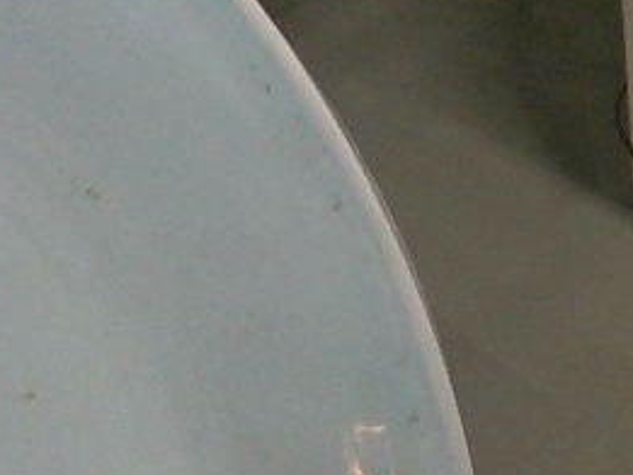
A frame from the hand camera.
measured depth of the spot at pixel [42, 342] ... 12.4 cm
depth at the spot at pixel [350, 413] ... 9.7 cm
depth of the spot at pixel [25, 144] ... 11.3 cm
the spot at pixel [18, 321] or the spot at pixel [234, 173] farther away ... the spot at pixel [18, 321]
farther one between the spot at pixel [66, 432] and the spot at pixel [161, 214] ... the spot at pixel [66, 432]
